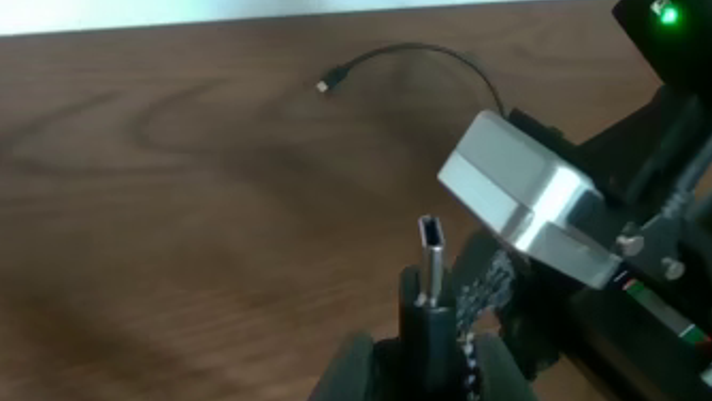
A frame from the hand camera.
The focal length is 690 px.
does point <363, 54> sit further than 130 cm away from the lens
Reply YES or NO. NO.
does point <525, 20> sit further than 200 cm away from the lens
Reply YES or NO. NO.
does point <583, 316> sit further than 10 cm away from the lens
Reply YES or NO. YES.
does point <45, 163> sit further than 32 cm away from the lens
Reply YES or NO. YES.
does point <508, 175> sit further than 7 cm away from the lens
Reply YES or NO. YES.
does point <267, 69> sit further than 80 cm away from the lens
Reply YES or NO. NO.
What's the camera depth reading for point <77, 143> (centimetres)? 50.8 cm.
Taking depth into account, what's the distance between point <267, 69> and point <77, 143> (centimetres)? 16.8 cm.
